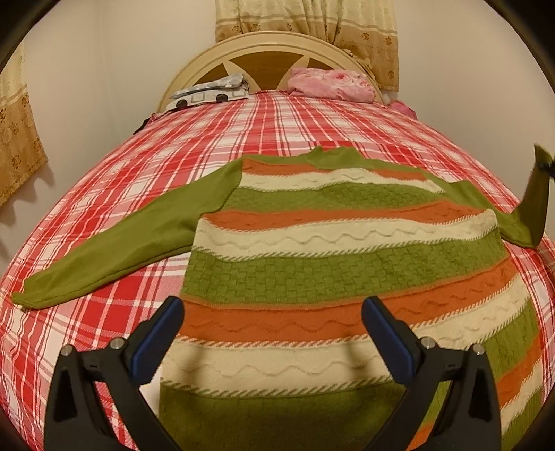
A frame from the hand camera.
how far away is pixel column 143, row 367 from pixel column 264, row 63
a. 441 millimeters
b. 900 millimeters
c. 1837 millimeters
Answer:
c
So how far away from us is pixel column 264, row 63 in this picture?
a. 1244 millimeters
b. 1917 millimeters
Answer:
a
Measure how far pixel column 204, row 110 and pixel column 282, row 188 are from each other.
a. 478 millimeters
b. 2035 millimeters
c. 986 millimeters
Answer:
c
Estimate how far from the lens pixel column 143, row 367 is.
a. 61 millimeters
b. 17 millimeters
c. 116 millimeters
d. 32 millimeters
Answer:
a
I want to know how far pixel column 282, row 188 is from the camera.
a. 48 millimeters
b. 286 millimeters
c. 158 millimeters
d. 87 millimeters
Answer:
b
